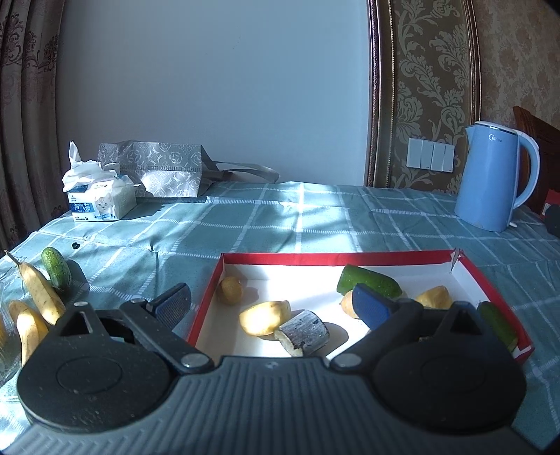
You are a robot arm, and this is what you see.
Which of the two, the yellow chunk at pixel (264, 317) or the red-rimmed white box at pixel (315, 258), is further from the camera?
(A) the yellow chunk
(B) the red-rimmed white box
(B)
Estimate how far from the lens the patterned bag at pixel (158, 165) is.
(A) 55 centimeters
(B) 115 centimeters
(A)
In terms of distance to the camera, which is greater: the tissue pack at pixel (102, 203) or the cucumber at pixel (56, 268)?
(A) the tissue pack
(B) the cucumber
(A)
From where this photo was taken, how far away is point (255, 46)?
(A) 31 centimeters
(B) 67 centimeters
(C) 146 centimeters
(B)
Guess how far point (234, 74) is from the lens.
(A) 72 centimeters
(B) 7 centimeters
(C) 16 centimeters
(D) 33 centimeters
(A)
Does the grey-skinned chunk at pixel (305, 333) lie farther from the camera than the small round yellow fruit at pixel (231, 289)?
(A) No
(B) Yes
(A)
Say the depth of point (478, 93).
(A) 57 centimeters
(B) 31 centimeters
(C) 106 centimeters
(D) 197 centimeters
(A)
